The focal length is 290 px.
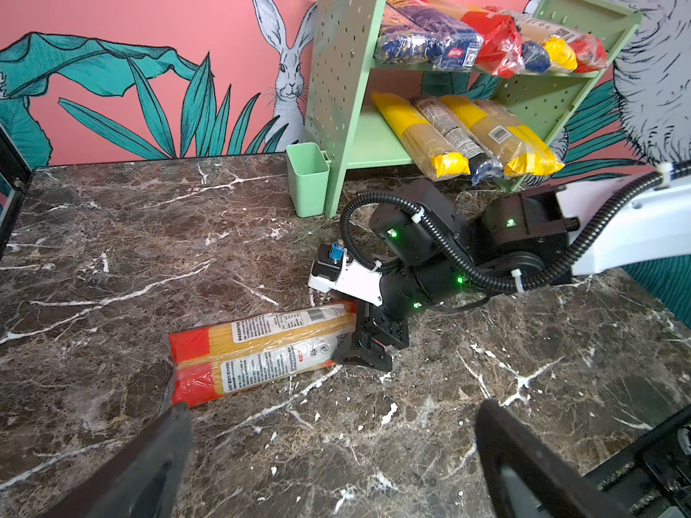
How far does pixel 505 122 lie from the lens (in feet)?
2.052

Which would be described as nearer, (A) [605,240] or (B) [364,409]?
(A) [605,240]

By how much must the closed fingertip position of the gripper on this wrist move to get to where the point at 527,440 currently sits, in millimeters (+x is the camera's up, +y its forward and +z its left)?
(5, -17, -52)

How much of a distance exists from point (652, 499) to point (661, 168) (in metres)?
0.407

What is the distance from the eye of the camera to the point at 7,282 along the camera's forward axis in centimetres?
37.9

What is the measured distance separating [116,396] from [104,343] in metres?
0.072

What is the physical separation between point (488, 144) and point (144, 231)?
0.643 metres

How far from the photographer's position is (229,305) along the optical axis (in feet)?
1.402

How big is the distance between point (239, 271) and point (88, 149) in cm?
42.0

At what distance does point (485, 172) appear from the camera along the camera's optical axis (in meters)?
0.522

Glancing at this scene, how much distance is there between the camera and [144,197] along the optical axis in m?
0.520

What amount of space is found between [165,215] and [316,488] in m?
0.462

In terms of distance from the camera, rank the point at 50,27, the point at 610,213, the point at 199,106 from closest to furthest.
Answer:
1. the point at 610,213
2. the point at 50,27
3. the point at 199,106

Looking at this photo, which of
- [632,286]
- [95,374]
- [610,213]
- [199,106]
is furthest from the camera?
[632,286]

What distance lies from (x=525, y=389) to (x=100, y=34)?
0.847 meters

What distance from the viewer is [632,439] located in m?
0.431

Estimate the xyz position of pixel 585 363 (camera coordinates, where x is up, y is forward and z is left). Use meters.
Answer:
(-0.156, 0.493, -0.384)

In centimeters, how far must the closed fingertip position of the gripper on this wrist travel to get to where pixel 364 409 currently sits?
31.5

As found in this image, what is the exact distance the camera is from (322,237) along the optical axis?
547 mm

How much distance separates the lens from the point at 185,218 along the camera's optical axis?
509 mm

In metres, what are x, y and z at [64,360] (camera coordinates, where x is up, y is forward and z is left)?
(-0.116, 0.341, 0.343)

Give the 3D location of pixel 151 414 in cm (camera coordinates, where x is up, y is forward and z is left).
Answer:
(-16.7, 32.9, 22.4)

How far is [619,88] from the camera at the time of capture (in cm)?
67.3

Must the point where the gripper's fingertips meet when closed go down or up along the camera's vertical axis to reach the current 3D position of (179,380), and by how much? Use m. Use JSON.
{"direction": "down", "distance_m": 0.077}

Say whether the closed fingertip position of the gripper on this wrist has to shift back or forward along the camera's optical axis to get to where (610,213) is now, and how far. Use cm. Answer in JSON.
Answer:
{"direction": "forward", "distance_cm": 12.8}

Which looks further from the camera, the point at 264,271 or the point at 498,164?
the point at 498,164

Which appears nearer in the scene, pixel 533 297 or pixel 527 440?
pixel 527 440
